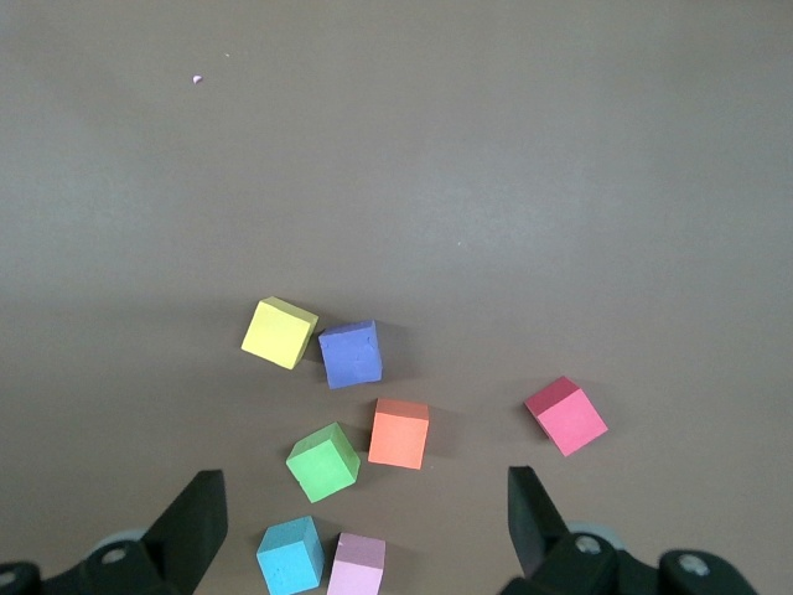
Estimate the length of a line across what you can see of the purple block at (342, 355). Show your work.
Real span ≈ 6.2 cm
Edge pixels: (323, 359), (378, 349)
Span in the image = √((378 - 323)² + (359 - 349)²) = 56 px
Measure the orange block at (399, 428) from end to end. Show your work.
Real span ≈ 7.5 cm
Edge pixels: (394, 465), (404, 402)
Span in the image = √((404 - 394)² + (465 - 402)²) = 64 px
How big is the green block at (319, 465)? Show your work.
Real span ≈ 7.2 cm
Edge pixels: (297, 480), (351, 446)
Span in the image = √((351 - 297)² + (480 - 446)²) = 64 px
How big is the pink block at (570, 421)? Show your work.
Real span ≈ 7.7 cm
Edge pixels: (547, 387), (585, 444)
Span in the image = √((585 - 547)² + (444 - 387)²) = 69 px
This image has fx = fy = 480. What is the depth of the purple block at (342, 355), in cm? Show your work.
Depth = focal length × real span / span in the image = 480 × 6.2 / 56 = 53.1 cm
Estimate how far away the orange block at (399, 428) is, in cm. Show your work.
Depth = focal length × real span / span in the image = 480 × 7.5 / 64 = 56.2 cm
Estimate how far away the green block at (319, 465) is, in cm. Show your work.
Depth = focal length × real span / span in the image = 480 × 7.2 / 64 = 54.0 cm
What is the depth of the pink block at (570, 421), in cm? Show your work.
Depth = focal length × real span / span in the image = 480 × 7.7 / 69 = 53.6 cm
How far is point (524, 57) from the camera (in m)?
0.557
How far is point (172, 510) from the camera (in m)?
0.122
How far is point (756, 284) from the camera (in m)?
0.575
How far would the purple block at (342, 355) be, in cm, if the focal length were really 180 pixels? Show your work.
Depth = focal length × real span / span in the image = 180 × 6.2 / 56 = 19.9 cm
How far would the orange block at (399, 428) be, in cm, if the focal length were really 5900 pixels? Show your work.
Depth = focal length × real span / span in the image = 5900 × 7.5 / 64 = 691.4 cm
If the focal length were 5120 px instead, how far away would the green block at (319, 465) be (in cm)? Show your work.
Depth = focal length × real span / span in the image = 5120 × 7.2 / 64 = 576.0 cm
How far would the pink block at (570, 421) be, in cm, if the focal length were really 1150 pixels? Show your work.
Depth = focal length × real span / span in the image = 1150 × 7.7 / 69 = 128.3 cm
